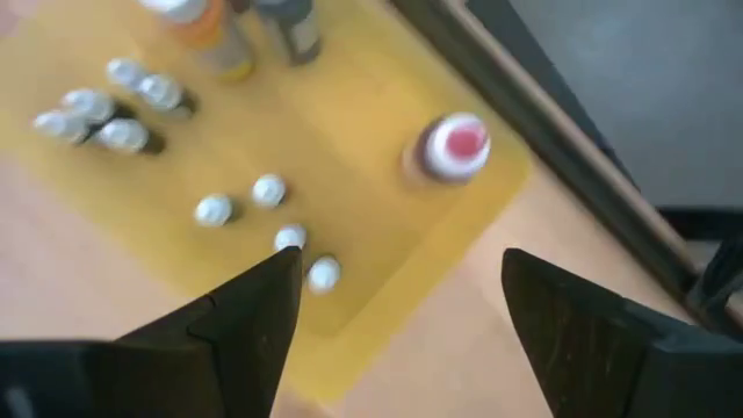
1. If a robot that mixes up left and right were told to grab the one on the right in this view, which of the white-capped bottle at <58, 123> or the small bottle at <287, 40> would it grab?
the white-capped bottle
2. Is the white-capped bottle at <58, 123> most distant from the right or left edge of the photo?
right
3. If grasping right here misses the white cap at <213, 213>, was the gripper too far to the right or left in the camera view?
right
4. Printing this photo line by line beginning at the top, would the white cap at <213, 213> start printing later than the white-capped bottle at <58, 123>?
yes
